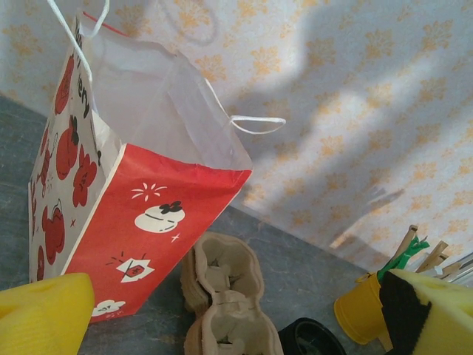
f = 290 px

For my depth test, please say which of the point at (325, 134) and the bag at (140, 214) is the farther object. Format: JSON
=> {"answer": "point at (325, 134)"}
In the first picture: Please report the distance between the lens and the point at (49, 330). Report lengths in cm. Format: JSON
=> {"answer_cm": 7.4}
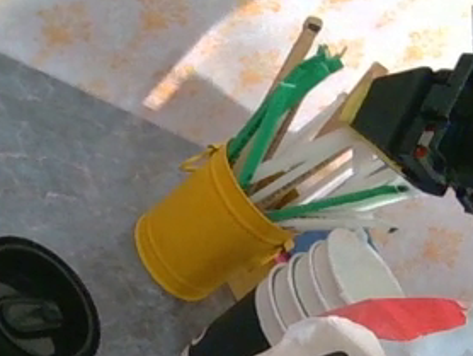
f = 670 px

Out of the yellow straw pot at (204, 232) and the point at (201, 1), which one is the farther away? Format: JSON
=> {"answer": "point at (201, 1)"}
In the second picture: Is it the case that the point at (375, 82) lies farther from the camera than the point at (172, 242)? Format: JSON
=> {"answer": false}
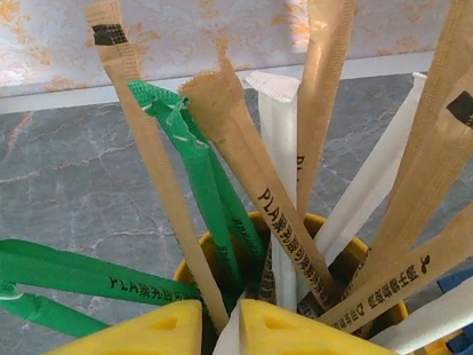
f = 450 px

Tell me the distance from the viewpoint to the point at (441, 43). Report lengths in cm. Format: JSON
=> {"answer_cm": 10.7}
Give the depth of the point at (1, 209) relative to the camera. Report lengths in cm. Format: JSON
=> {"answer_cm": 33.9}
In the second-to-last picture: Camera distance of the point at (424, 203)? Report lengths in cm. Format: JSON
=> {"answer_cm": 90.8}
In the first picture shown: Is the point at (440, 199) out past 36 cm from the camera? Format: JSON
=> {"answer": true}
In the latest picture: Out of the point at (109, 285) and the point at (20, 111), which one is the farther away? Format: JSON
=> {"answer": "point at (20, 111)"}
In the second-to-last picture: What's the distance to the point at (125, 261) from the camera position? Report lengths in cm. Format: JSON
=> {"answer_cm": 54.8}
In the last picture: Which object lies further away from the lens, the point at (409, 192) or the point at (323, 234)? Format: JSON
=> {"answer": "point at (323, 234)"}
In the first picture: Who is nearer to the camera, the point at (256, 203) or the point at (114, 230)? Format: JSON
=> {"answer": "point at (114, 230)"}
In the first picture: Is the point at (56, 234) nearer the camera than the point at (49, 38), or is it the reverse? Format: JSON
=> {"answer": "point at (56, 234)"}
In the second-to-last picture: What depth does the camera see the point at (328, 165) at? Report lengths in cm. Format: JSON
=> {"answer_cm": 58.7}
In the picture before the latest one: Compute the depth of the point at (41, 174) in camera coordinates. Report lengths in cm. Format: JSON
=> {"answer_cm": 53.5}
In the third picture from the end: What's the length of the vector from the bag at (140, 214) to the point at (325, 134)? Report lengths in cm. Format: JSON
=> {"answer_cm": 45.6}
